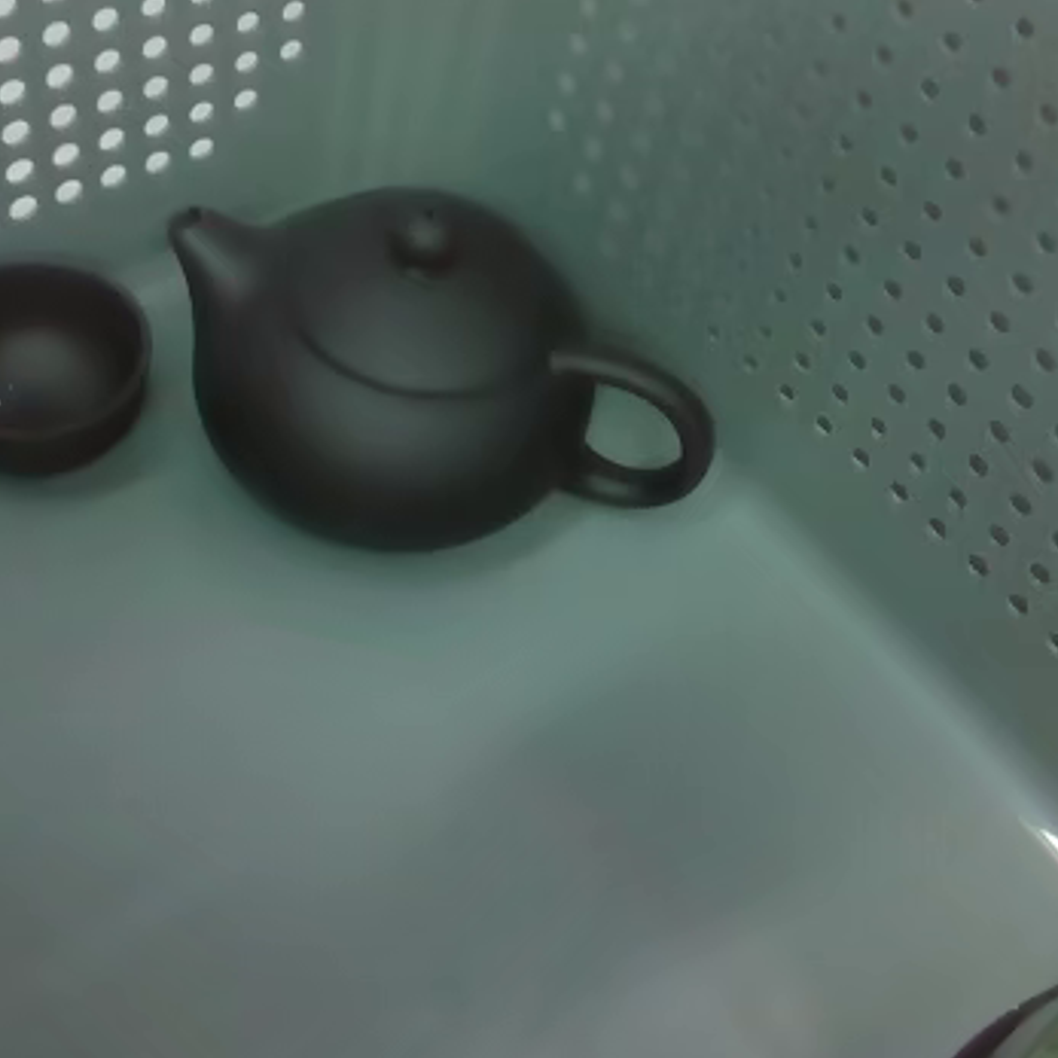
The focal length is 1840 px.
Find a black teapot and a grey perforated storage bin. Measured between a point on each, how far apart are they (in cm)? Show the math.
Black teapot: pixel (403, 373), depth ≈ 33.8 cm
Grey perforated storage bin: pixel (150, 800), depth ≈ 32.9 cm
Difference across the image ≈ 8.8 cm
Depth difference = 33.8 − 32.9 = 0.9 cm
Straight-line distance = √(difference across the image² + depth difference²) = √(8.8² + 0.9²) = 8.8 cm
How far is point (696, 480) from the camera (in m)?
0.371
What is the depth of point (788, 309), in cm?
35.3
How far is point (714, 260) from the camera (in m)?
0.362
